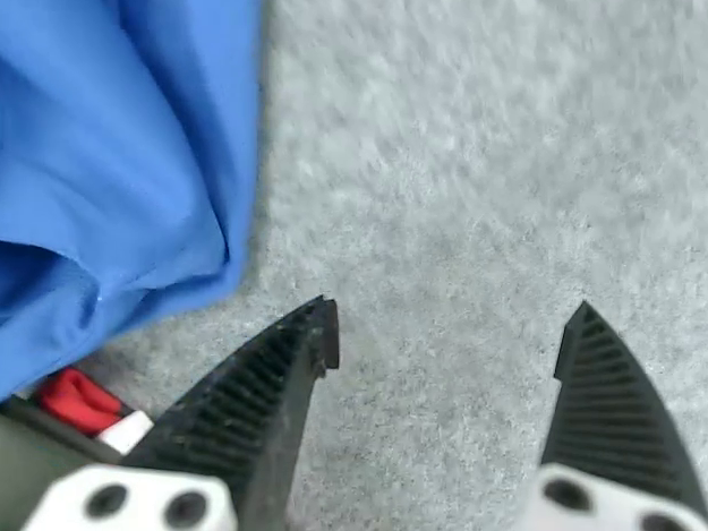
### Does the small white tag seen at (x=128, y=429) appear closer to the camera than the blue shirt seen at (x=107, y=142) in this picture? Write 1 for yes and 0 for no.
0

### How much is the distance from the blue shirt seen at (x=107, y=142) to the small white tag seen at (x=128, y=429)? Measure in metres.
0.095 metres

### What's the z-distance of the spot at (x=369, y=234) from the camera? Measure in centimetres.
18.1 centimetres

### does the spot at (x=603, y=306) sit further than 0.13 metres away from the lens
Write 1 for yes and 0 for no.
1

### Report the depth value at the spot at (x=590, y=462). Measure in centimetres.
8.1 centimetres

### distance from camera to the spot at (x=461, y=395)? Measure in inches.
8.6 inches

